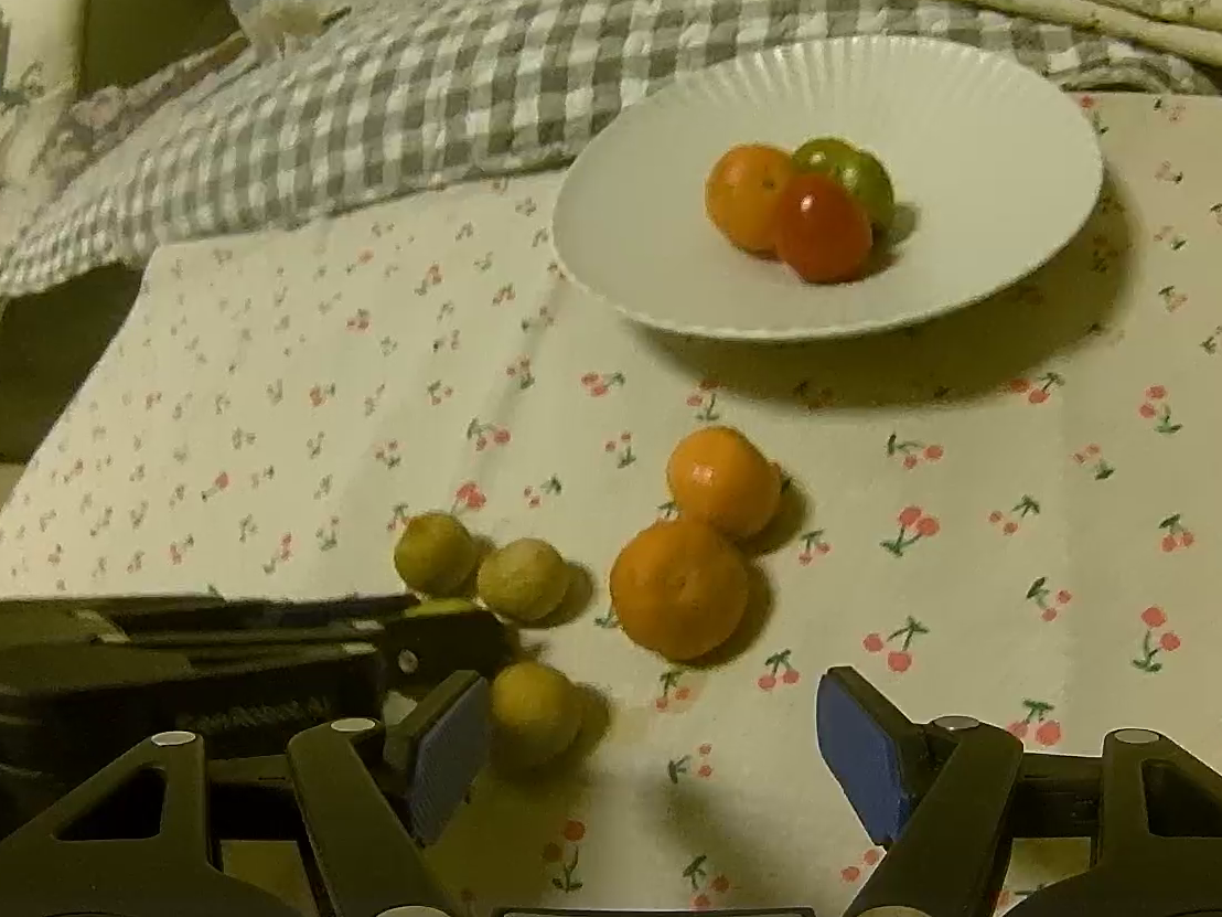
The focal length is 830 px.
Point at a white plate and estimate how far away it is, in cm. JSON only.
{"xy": [1008, 124], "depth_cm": 28.7}
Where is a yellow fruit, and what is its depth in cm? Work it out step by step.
Pixel: (536, 714)
Edge pixels: (536, 661), (542, 772)
Size in the image = sqrt((542 - 536)^2 + (772 - 661)^2) = 111 px
True size ≈ 3.0 cm
Depth = focal length * true size / size in the image = 830 * 3.0 / 111 = 22.4 cm
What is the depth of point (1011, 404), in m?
0.242
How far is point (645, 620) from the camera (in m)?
0.212
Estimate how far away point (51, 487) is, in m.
0.406
